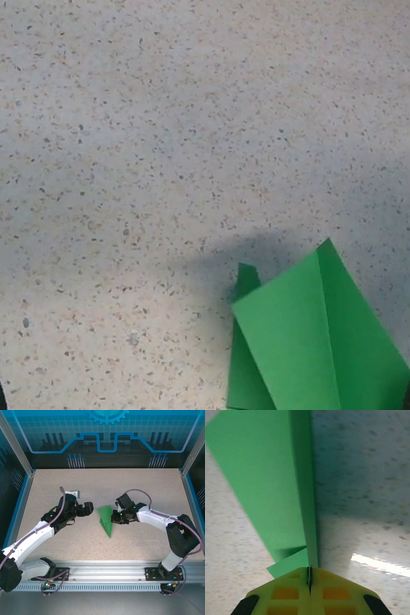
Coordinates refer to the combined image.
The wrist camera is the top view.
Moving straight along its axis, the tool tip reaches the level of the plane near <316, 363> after 13.4 centimeters.
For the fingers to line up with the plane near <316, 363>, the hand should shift 6.8 centimeters to the right.
